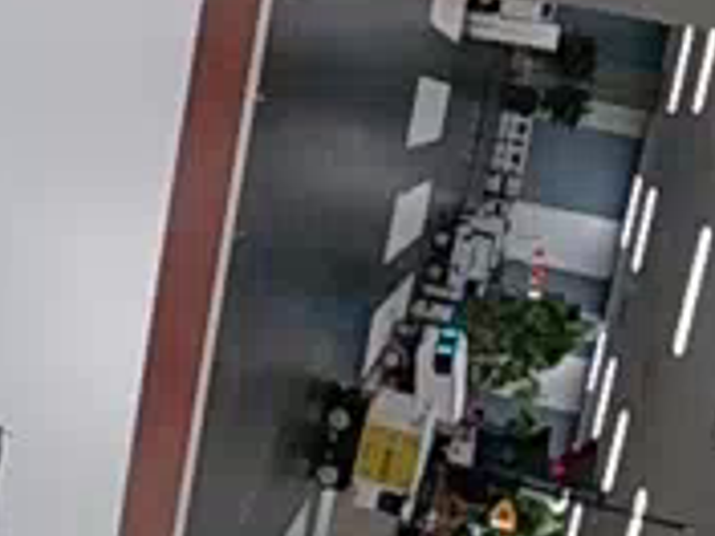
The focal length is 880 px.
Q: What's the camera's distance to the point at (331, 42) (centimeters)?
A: It's roughly 399.5 cm from the lens.
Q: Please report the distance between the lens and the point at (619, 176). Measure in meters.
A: About 13.250 m from the camera.
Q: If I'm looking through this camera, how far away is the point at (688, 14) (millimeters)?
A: 2348 mm from the camera.
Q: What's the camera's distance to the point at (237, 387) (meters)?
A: It's 3.849 m away.
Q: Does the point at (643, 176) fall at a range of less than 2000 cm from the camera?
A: Yes.
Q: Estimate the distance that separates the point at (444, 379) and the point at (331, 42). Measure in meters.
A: The distance is about 4.003 m.
